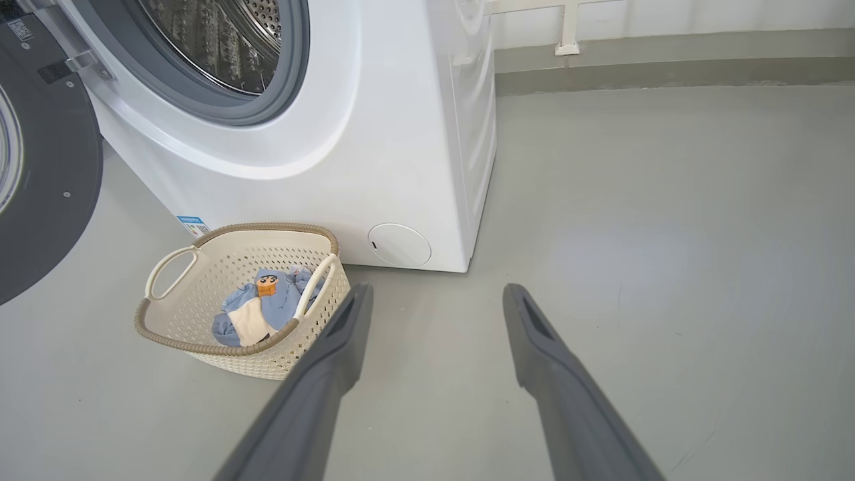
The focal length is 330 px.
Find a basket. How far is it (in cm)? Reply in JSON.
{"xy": [242, 248], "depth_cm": 58.2}
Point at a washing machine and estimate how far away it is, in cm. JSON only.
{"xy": [295, 111], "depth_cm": 41.0}
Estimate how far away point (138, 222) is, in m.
0.93
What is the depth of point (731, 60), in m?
0.81
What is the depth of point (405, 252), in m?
0.53
